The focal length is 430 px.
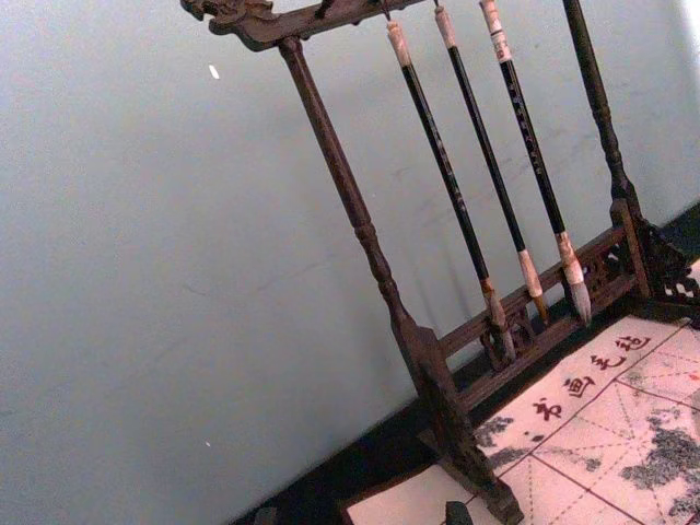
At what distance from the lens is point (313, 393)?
1.323ft

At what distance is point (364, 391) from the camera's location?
1.383 ft

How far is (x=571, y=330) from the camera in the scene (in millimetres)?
320

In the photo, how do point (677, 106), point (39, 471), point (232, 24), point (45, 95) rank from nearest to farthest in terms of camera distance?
point (232, 24), point (45, 95), point (39, 471), point (677, 106)

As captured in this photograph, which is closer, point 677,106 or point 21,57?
point 21,57

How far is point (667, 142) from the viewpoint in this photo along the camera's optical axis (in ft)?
1.660

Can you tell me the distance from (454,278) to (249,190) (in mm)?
218

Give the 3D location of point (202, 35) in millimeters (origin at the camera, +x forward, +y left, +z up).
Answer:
(326, 113, 168)

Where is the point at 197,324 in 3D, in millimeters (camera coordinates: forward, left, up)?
(358, 129, -57)

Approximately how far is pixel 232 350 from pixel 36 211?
180mm

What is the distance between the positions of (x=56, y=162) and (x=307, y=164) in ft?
0.609

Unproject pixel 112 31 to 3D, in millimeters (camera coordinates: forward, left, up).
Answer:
(305, 171, 161)

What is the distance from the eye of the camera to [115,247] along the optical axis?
1.078 ft

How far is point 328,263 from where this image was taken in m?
0.388

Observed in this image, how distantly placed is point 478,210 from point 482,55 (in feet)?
0.484

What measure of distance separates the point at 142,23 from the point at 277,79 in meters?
0.103

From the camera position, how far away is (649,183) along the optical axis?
1.654ft

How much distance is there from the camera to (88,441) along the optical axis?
1.127 feet

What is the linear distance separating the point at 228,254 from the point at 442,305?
216mm

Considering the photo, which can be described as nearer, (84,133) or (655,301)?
(84,133)

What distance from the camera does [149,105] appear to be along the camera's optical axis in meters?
0.321

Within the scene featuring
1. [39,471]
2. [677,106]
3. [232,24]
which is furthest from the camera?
[677,106]

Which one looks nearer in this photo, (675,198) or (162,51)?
(162,51)
